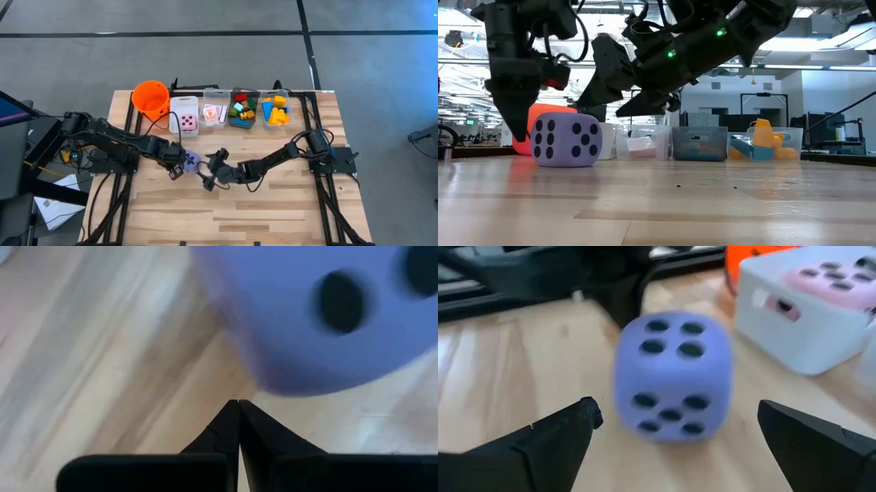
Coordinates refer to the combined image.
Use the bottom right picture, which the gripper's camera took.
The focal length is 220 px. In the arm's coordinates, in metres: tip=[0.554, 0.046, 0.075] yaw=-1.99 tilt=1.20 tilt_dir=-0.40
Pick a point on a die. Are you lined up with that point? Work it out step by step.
Die: at (673, 376)
Spot straight below the gripper: (675, 480)
Offset right in the image ≈ -0.001 m
Offset up in the image ≈ 0.019 m
Image right, in the arm's axes = (cos(yaw), sin(yaw)) = (cos(-1.99), sin(-1.99)) = (-0.407, -0.913)
Image up, in the arm's axes = (-sin(yaw), cos(yaw)) = (0.913, -0.407)
Move = offset right × image right + offset up × image up = -0.001 × (-0.407, -0.913) + 0.019 × (0.913, -0.407) = (0.018, -0.007) m
New position = tip + move = (0.554, 0.046) + (0.018, -0.007) = (0.572, 0.039) m
Length of the move = √(0.018² + (-0.007)²) = 0.019 m
Lined up (within 0.02 m)? 0.019 < 0.02, so yes
